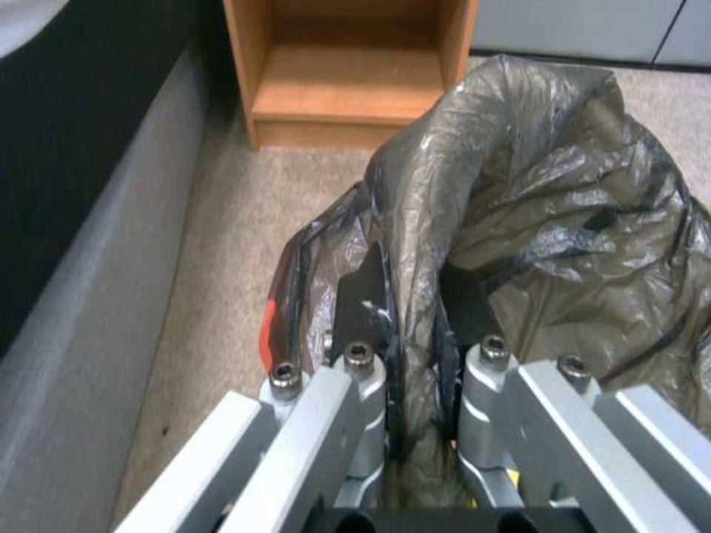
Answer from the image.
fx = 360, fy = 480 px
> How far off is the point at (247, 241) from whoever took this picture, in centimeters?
~60.8 cm.
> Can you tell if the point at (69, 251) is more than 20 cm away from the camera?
Yes.
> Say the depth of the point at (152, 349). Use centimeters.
~48.6 cm.
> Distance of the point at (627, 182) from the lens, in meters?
~0.201 m.
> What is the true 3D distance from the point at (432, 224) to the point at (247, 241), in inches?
~20.9 in.
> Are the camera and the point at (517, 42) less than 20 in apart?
No.
